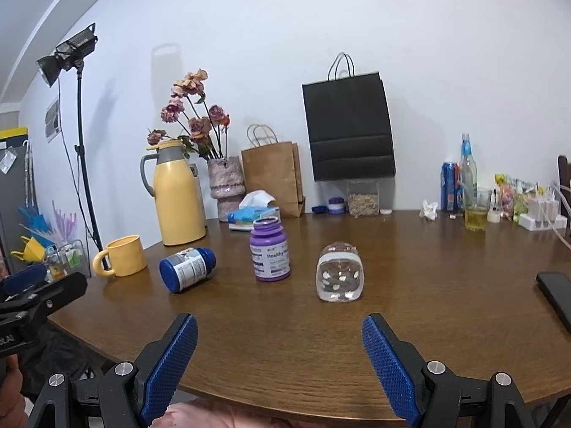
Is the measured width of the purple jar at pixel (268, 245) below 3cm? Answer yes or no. no
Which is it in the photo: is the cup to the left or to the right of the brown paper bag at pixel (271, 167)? left
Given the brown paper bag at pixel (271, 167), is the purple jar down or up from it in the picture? down
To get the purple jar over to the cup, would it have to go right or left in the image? left
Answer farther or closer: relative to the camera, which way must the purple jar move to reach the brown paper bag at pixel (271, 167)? farther
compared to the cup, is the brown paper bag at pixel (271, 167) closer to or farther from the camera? farther
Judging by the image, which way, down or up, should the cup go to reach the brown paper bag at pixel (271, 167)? up
